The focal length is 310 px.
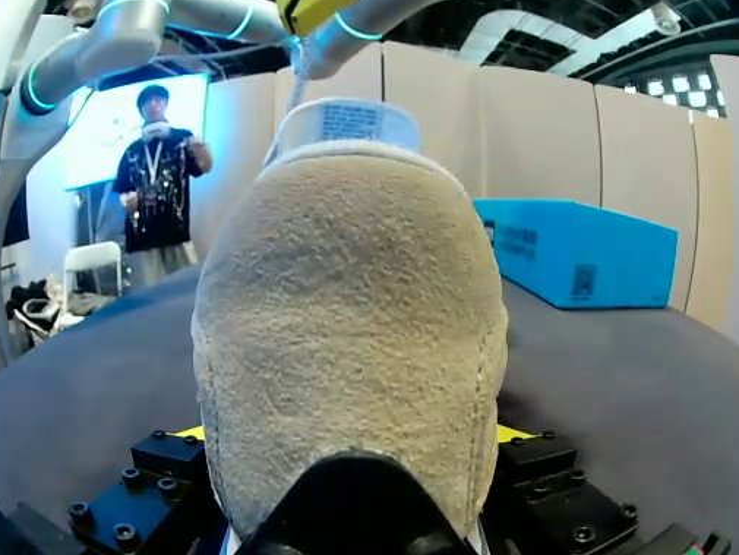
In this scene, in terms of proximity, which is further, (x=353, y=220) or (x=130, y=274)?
(x=130, y=274)

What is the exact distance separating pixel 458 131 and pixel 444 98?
0.215m

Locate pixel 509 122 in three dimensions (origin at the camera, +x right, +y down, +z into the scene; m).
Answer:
(0.878, -0.985, 1.611)

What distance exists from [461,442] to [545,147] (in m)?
2.053

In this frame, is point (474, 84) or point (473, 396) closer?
point (473, 396)

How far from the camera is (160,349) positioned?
0.224 metres

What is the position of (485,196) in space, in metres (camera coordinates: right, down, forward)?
(0.713, -0.506, 1.770)

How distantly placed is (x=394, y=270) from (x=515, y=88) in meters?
2.134

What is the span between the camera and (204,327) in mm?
64

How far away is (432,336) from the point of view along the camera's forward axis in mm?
62

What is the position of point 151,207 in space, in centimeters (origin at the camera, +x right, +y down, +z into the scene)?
(-108.1, -38.2, 123.8)

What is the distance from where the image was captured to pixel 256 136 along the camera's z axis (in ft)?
5.907

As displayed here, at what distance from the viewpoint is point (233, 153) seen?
1.796 metres

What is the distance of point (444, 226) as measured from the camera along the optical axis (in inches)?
2.58

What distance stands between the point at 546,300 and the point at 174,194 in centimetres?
163.0

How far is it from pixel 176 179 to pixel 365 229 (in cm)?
167.5

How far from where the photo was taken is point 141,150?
3.796ft

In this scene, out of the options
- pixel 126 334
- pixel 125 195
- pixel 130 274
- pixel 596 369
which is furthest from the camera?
pixel 130 274

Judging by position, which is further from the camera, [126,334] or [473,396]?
[126,334]

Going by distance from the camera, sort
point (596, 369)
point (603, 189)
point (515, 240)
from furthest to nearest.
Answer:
point (603, 189) > point (515, 240) > point (596, 369)

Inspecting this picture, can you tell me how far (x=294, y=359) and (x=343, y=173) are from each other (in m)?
0.039

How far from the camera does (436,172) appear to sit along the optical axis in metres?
0.069

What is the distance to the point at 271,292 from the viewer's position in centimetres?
6.1
